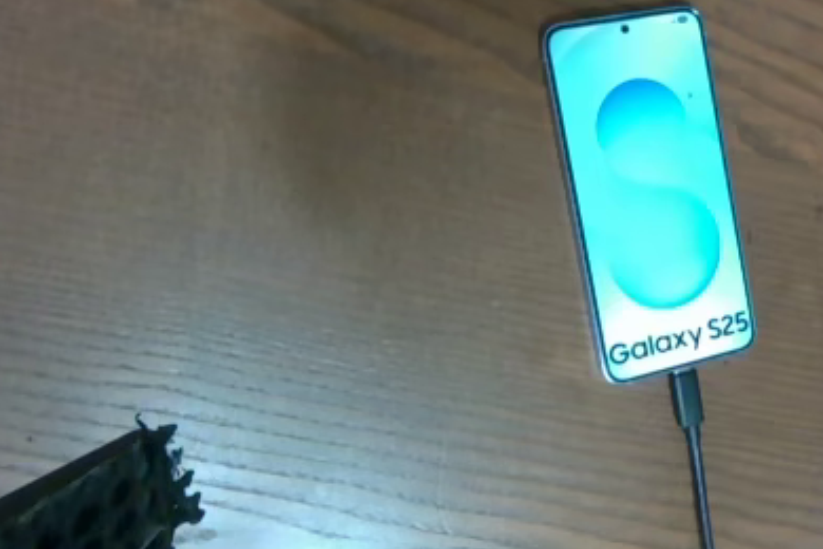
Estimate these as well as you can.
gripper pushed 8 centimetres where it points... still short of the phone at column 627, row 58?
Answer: Yes.
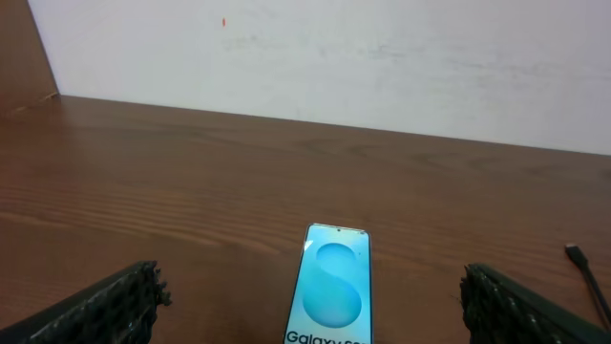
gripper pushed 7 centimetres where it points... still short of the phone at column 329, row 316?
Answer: Yes.
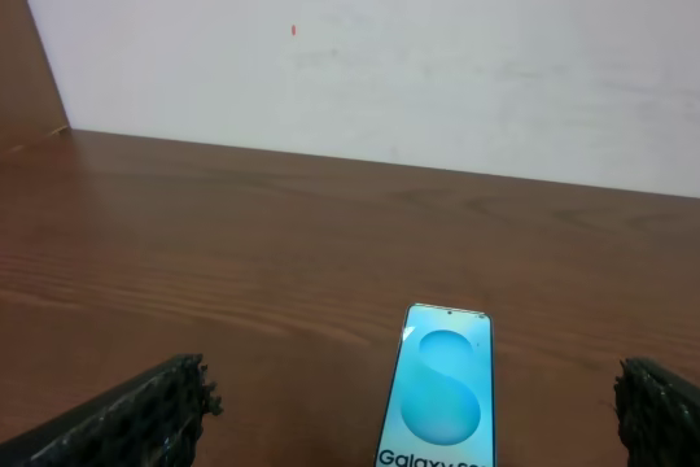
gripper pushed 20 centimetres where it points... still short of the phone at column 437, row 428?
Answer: No.
